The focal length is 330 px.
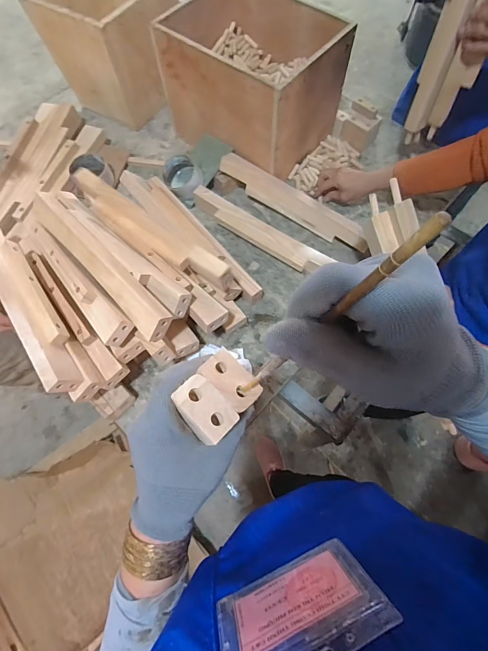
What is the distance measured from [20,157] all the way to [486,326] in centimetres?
104.0

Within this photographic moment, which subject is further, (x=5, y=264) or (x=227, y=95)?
(x=227, y=95)

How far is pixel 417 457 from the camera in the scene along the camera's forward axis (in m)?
1.296

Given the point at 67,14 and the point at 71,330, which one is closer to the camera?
the point at 71,330

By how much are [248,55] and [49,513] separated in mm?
1538

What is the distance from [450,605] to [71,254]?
0.645 meters

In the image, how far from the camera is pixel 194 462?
24.6 centimetres

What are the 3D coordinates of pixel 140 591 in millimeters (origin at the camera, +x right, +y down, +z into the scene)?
(-82, 213, 260)

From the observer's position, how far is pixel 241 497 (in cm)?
125.9

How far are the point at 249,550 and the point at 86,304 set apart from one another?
434 mm

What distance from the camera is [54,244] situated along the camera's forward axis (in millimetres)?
594

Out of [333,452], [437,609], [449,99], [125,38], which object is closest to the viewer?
[437,609]

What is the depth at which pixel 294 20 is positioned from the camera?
75.0cm

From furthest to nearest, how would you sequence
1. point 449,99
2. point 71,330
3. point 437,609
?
point 449,99 > point 71,330 > point 437,609

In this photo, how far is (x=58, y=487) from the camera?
118.6 centimetres

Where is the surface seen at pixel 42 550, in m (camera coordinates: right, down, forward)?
(-0.682, 0.762, 1.115)

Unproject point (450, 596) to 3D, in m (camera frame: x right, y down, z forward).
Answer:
(0.128, 0.167, 0.195)

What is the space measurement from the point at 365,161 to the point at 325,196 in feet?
0.579

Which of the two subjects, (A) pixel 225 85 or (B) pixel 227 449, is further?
(A) pixel 225 85

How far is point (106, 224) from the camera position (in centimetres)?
63.5

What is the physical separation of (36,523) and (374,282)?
1457 mm

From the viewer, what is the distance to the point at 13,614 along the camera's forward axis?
1.033 metres

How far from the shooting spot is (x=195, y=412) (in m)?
0.238
